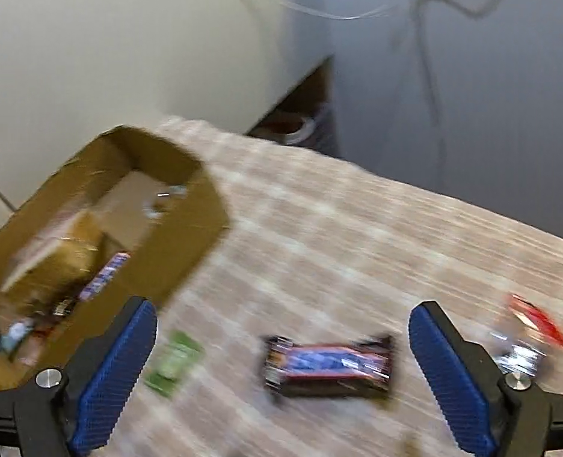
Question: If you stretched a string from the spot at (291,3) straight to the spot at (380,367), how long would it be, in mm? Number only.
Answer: 585

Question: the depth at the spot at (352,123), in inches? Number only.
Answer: 32.0

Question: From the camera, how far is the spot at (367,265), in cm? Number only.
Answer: 25.1

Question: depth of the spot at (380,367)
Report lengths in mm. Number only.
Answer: 193

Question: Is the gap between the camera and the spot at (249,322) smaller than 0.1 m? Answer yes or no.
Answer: no

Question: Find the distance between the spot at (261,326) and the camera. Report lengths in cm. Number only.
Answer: 24.4

